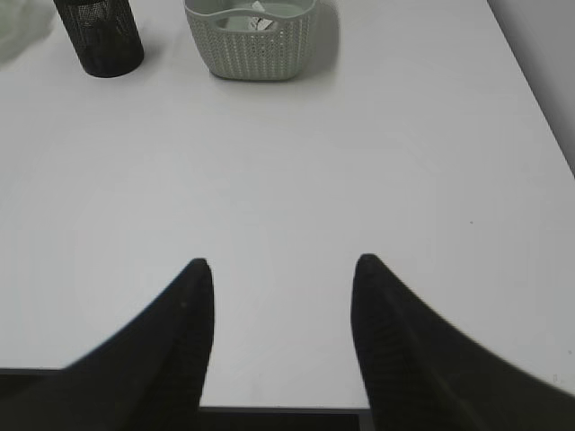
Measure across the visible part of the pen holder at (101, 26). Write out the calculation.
Real span ≈ 7.5 cm
Edge pixels: (72, 42), (134, 22)
Span in pixels = √((134 - 72)² + (42 - 22)²) = 65 px
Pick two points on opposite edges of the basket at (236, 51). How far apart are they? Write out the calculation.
Real span ≈ 13.4 cm
Edge pixels: (194, 40), (314, 40)
Span in pixels = 314 - 194 = 120 px
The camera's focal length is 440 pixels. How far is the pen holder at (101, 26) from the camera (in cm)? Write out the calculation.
Distance = focal length × real span / span in pixels = 440 × 7.5 / 65 = 50.8 cm
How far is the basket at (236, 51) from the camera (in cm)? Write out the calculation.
Distance = focal length × real span / span in pixels = 440 × 13.4 / 120 = 49.1 cm
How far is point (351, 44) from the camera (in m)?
0.568
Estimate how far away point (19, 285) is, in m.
0.371
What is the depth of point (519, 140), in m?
0.456
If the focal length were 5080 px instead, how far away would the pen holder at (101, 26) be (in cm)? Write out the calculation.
Distance = focal length × real span / span in pixels = 5080 × 7.5 / 65 = 586.2 cm
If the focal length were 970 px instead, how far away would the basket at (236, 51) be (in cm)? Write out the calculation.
Distance = focal length × real span / span in pixels = 970 × 13.4 / 120 = 108.3 cm
